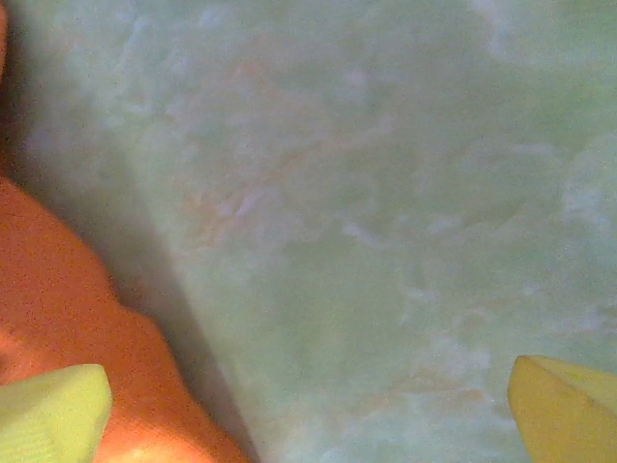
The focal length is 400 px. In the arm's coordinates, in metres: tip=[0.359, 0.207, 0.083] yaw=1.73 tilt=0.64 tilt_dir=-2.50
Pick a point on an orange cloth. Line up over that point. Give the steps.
Orange cloth: pixel (44, 310)
Where the gripper would land: (366, 335)
Offset right in the image ≈ -0.115 m
Offset up in the image ≈ 0.012 m
Image right, in the arm's axes = (cos(yaw), sin(yaw)) = (cos(1.73), sin(1.73)) = (-0.159, 0.987)
Image up, in the arm's axes = (-sin(yaw), cos(yaw)) = (-0.987, -0.159)
Move = offset right * image right + offset up * image up = -0.115 * (-0.159, 0.987) + 0.012 * (-0.987, -0.159) = (0.006, -0.115) m
New position = tip + move = (0.359, 0.207) + (0.006, -0.115) = (0.365, 0.092) m
Distance to move = sqrt(0.006^2 + (-0.115)^2) = 0.115 m
Already lined up (within 0.02 m)? 0.115 >= 0.02, so no
